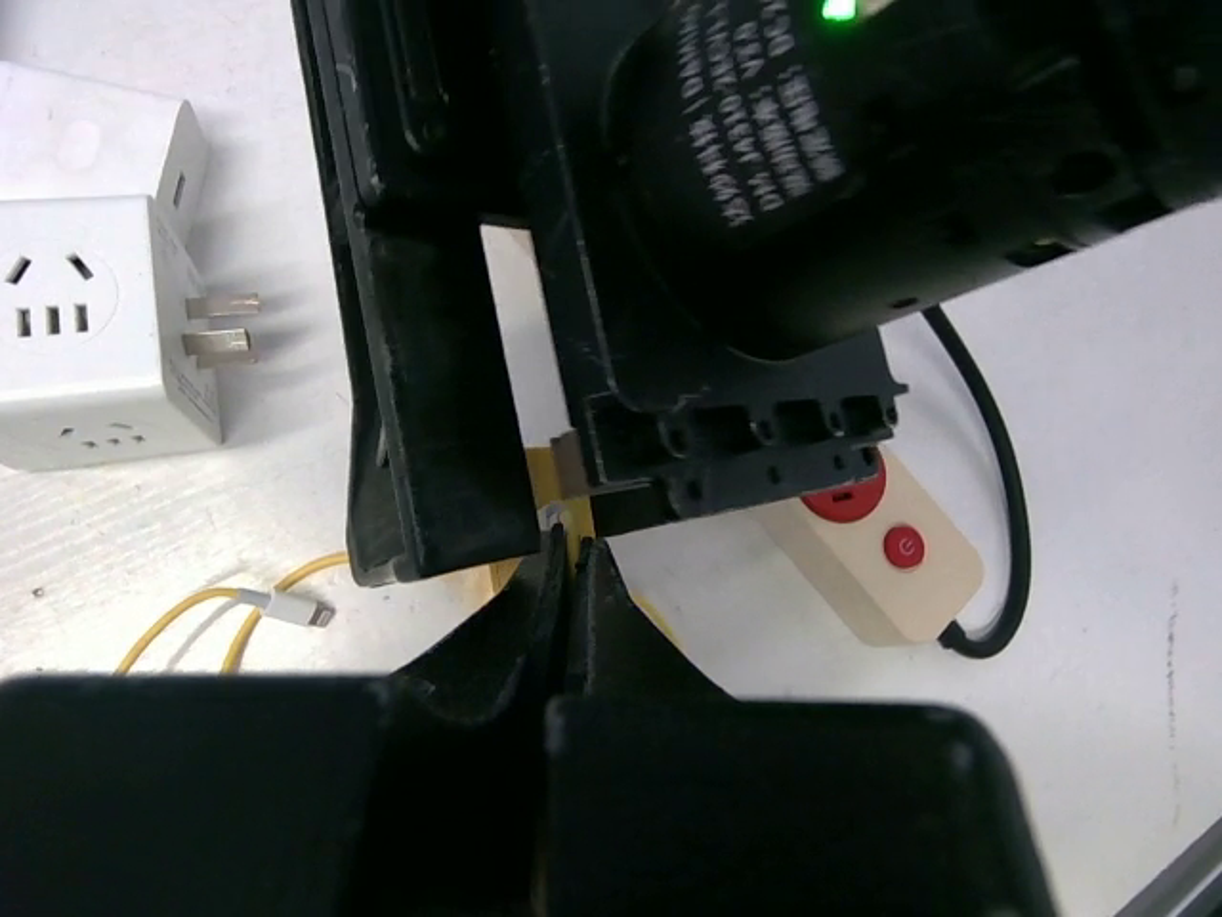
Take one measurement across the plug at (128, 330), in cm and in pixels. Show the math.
True span ≈ 7.8 cm
Edge pixels: (128, 197), (128, 459)
Apparent span = 459 - 197 = 262 px
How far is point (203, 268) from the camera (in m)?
0.257
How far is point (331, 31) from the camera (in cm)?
10.6
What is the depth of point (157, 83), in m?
0.268
